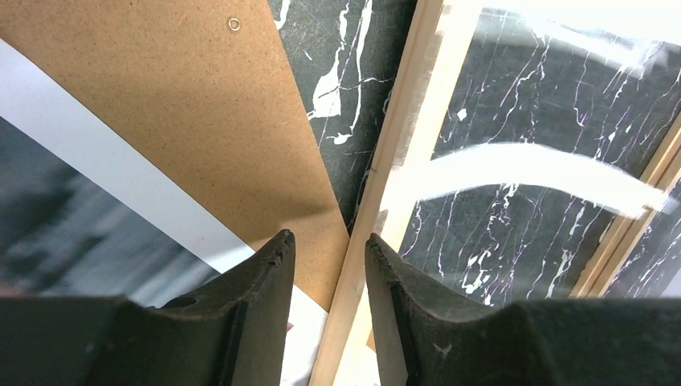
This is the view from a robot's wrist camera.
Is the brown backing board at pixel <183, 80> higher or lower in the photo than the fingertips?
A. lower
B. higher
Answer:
B
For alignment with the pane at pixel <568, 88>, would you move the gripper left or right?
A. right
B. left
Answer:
A
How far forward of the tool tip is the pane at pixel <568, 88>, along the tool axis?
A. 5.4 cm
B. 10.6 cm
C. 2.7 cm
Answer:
B
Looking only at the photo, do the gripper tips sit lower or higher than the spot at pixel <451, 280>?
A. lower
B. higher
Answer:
B
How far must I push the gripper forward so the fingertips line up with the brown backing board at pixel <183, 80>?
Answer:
1.7 cm
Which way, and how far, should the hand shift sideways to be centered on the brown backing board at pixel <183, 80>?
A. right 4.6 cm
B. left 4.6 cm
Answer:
B
